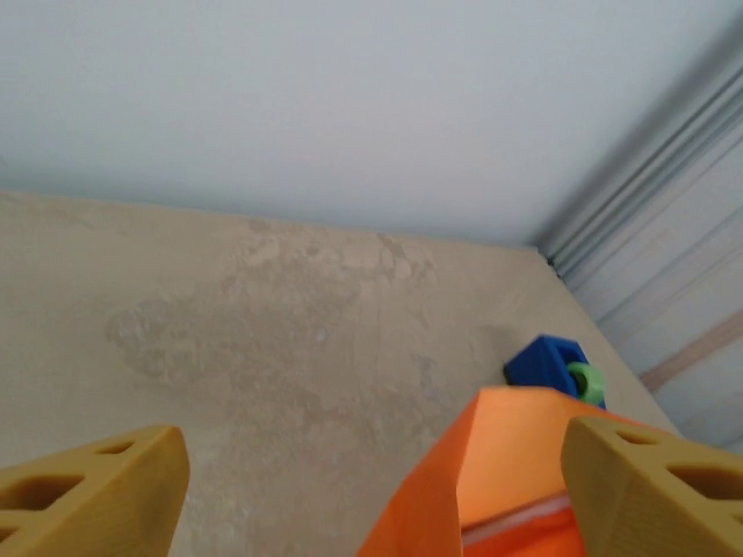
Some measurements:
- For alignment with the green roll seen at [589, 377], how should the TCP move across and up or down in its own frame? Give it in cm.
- 21.7 cm right; 21.4 cm down.
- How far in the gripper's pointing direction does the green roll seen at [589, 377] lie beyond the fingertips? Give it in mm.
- 287 mm.
